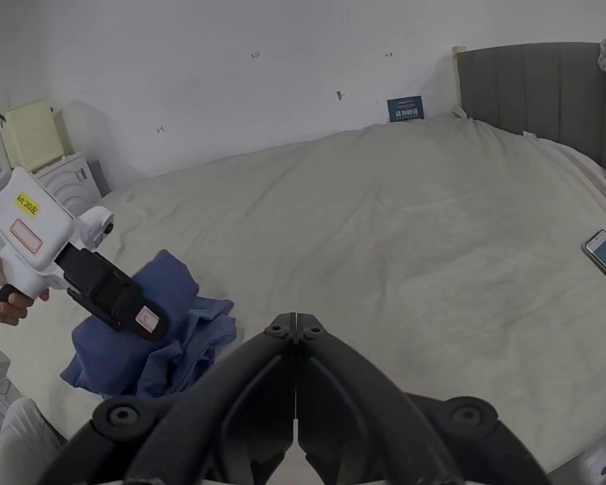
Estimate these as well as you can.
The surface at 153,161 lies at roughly 48.8 inches from the camera.
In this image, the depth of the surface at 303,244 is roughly 15.6 inches.
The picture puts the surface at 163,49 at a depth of 34.1 inches.
